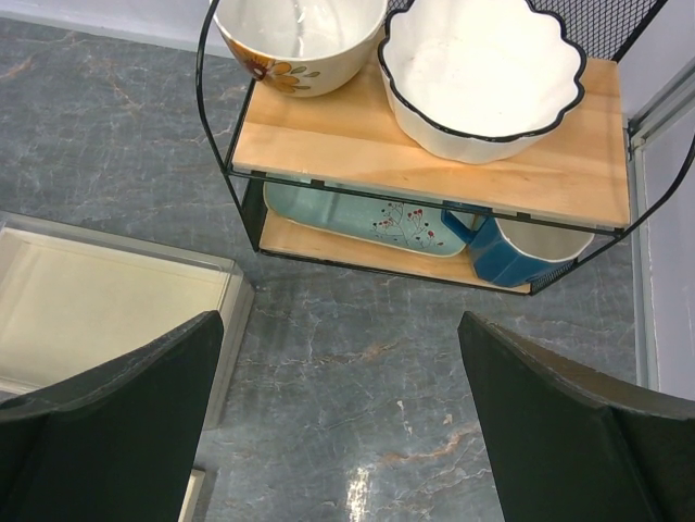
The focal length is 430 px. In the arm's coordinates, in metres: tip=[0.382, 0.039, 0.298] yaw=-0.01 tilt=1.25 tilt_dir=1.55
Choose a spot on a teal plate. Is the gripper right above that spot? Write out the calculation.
Teal plate: at (348, 212)
Going straight down, the gripper lands at: (335, 393)
Offset right in the image ≈ 0.013 m
Offset up in the image ≈ 0.178 m
Image right, in the arm's axes = (cos(yaw), sin(yaw)) = (cos(-0.01), sin(-0.01)) = (1.000, -0.010)
Image up, in the arm's axes = (-sin(yaw), cos(yaw)) = (0.010, 1.000)
Move = offset right × image right + offset up × image up = 0.013 × (1.000, -0.010) + 0.178 × (0.010, 1.000) = (0.015, 0.178) m
Goal = tip + move = (0.382, 0.039) + (0.015, 0.178) = (0.397, 0.217) m
Distance to move = √(0.015² + 0.178²) = 0.179 m
Lined up (within 0.02 m)? 0.179 ≥ 0.02, so no
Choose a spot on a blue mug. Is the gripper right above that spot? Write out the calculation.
Blue mug: at (510, 250)
Going straight down, the gripper lands at: (335, 393)
Offset right in the image ≈ 0.139 m
Offset up in the image ≈ 0.096 m
Image right, in the arm's axes = (cos(yaw), sin(yaw)) = (cos(-0.01), sin(-0.01)) = (1.000, -0.010)
Image up, in the arm's axes = (-sin(yaw), cos(yaw)) = (0.010, 1.000)
Move = offset right × image right + offset up × image up = 0.139 × (1.000, -0.010) + 0.096 × (0.010, 1.000) = (0.140, 0.095) m
Goal = tip + move = (0.382, 0.039) + (0.140, 0.095) = (0.522, 0.134) m
Distance to move = √(0.140² + 0.095²) = 0.169 m
Lined up (within 0.02 m)? 0.169 ≥ 0.02, so no
